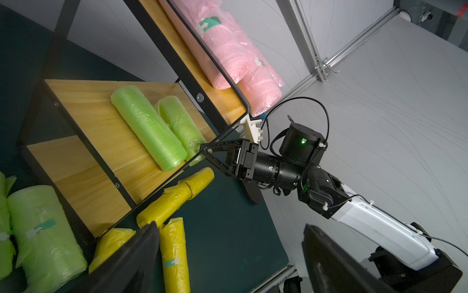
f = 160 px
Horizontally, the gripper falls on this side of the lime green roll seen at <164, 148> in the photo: right
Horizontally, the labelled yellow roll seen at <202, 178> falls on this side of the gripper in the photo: left
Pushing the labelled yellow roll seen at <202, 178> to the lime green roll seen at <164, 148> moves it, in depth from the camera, closer
